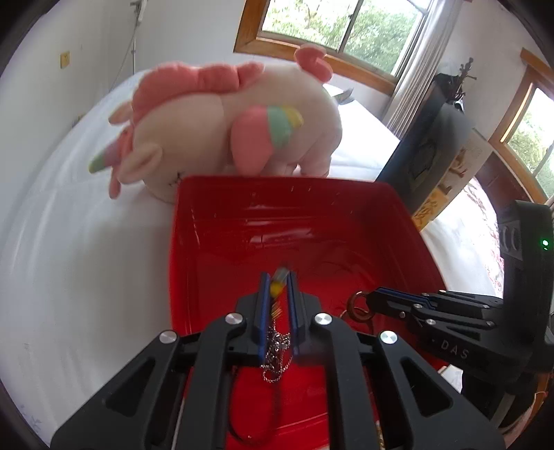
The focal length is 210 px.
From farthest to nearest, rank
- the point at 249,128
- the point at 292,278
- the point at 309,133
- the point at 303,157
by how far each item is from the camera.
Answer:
1. the point at 303,157
2. the point at 309,133
3. the point at 249,128
4. the point at 292,278

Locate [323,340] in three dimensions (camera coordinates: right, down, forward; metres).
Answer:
(0.018, 0.045, 0.075)

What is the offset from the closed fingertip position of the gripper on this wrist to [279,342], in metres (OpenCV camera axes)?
(0.002, 0.066, 0.037)

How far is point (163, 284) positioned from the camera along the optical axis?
0.180m

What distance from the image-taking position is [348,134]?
49.2 cm

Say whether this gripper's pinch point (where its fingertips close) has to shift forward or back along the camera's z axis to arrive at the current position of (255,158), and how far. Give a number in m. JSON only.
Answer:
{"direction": "forward", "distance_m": 0.051}

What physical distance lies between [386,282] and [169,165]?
27.7 centimetres

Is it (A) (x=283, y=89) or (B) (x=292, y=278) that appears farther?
(A) (x=283, y=89)

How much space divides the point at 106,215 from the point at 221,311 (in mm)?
188

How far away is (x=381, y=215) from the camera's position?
264mm

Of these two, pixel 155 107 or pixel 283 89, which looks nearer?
pixel 155 107

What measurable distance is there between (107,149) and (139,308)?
15.8 centimetres

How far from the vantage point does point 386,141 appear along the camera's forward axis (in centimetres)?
54.9

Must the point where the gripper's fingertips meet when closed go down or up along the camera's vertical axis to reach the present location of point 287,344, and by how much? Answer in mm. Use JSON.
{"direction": "down", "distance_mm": 69}

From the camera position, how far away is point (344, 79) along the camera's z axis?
141.8 cm

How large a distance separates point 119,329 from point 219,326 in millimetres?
151

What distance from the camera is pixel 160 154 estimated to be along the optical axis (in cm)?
15.2

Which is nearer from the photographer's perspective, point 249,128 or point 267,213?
point 249,128

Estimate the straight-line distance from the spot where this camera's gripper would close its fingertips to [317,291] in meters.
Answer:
0.099

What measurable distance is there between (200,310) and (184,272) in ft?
0.125

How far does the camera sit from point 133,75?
547 millimetres

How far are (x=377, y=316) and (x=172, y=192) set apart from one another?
0.881ft

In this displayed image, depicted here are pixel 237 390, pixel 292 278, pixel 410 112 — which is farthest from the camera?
pixel 410 112

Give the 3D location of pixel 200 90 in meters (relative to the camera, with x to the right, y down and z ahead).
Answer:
(-0.071, -0.127, 0.157)

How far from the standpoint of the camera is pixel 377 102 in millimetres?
1632

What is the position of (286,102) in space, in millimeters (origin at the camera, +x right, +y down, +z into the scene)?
(9, -130, 195)

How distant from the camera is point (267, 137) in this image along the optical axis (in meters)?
0.181
